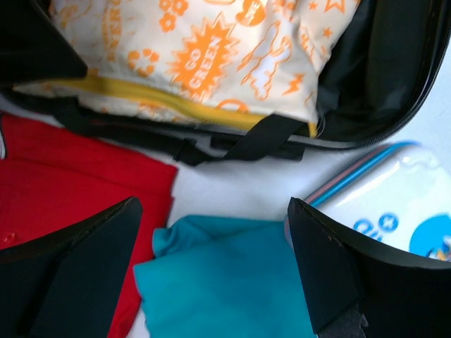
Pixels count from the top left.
**Question:** In 3D, how far are the fingertips from the pouch at (205, 49)? Use metres.
**Answer:** 0.153

**Question:** What depth would a depth sensor at the camera report for the teal cloth at (225, 289)? Use metres.
**Answer:** 0.310

